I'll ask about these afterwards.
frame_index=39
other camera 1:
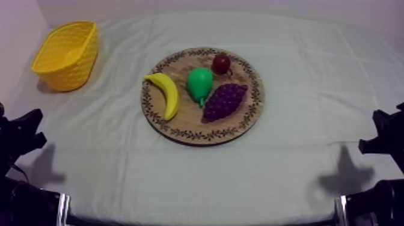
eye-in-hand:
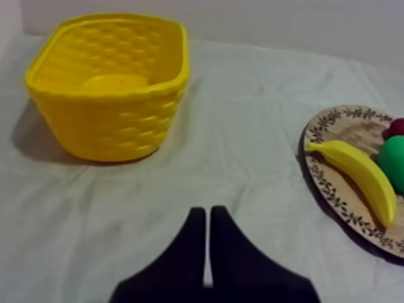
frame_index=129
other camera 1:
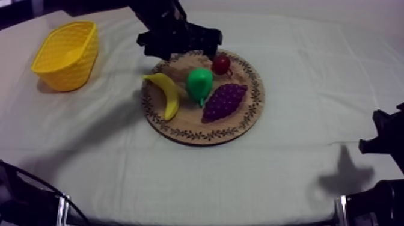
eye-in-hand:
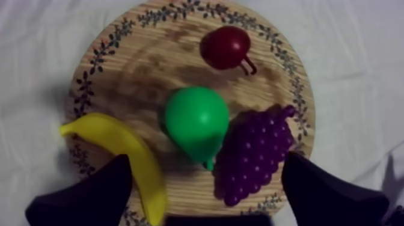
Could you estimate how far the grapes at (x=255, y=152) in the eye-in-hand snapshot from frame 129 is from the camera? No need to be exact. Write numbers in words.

two hundred forty-five millimetres

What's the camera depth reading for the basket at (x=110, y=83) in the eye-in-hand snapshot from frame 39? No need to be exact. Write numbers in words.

four hundred ninety-six millimetres

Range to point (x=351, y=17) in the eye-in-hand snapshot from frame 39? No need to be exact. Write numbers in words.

six hundred thirty-six millimetres

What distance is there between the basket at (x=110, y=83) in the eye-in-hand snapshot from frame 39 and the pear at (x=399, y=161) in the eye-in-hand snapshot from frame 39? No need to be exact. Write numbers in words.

four hundred sixty-seven millimetres

